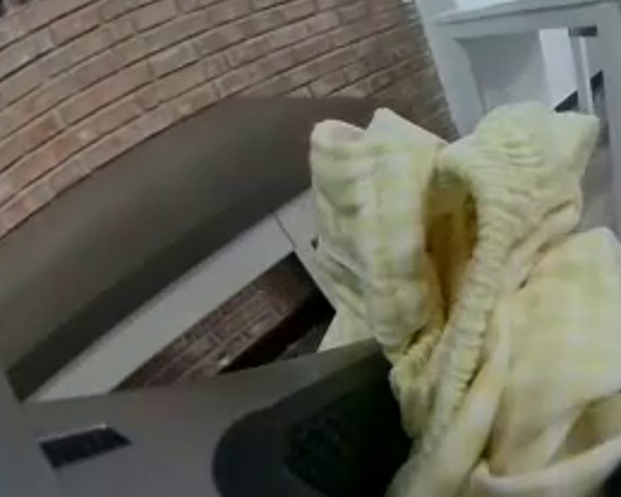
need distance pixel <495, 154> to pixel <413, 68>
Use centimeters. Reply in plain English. Pixel <413, 68> lies at a distance from pixel <495, 154> of about 121 cm.
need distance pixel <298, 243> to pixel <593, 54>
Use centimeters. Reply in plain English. Pixel <593, 54> lies at a distance from pixel <298, 243> of about 219 cm.
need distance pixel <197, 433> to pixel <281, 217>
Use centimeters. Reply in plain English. Pixel <281, 217> lies at a distance from pixel <197, 433> of about 23 cm.
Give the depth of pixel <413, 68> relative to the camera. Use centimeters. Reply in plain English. Pixel <413, 68> is at a depth of 110 cm.
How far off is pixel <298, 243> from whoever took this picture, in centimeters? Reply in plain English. The camera sees pixel <298, 243> at a depth of 31 cm.
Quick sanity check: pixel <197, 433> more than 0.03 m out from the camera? yep
